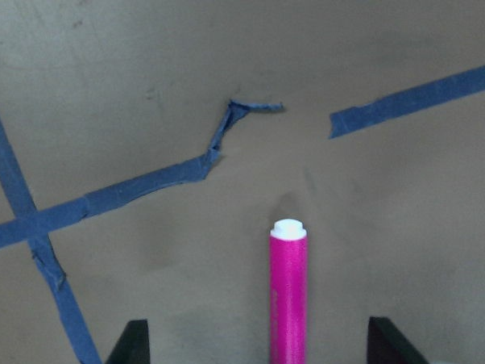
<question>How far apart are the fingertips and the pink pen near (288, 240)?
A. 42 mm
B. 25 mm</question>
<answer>A.</answer>
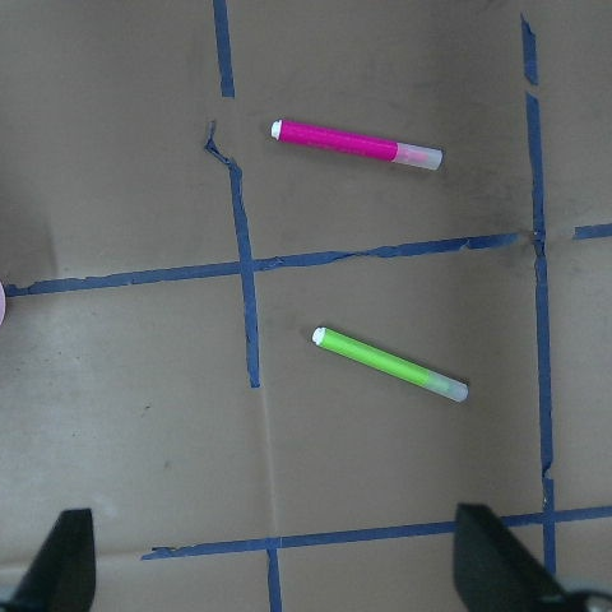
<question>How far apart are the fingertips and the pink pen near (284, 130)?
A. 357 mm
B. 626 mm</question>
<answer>A.</answer>
